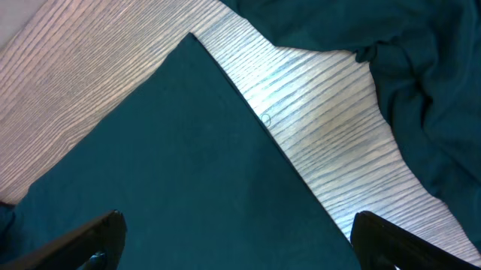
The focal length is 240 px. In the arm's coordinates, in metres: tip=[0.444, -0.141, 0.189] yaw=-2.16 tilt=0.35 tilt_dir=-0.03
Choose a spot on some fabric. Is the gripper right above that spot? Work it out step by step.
Fabric: at (415, 37)
Spot straight below the gripper: (270, 142)
Error right in the image ~ 0.129 m
Error up in the image ~ 0.107 m
Image right, in the arm's axes = (cos(yaw), sin(yaw)) = (cos(-2.16), sin(-2.16)) = (-0.556, -0.831)
Image up, in the arm's axes = (-sin(yaw), cos(yaw)) = (0.831, -0.556)
Move = error right * image right + error up * image up = 0.129 * (-0.556, -0.831) + 0.107 * (0.831, -0.556) = (0.017, -0.167) m
Target = tip + move = (0.444, -0.141) + (0.017, -0.167) = (0.461, -0.308) m
Distance to move = sqrt(0.017**2 + (-0.167)**2) = 0.168 m
Lined up (within 0.02 m)? 0.168 >= 0.02, so no
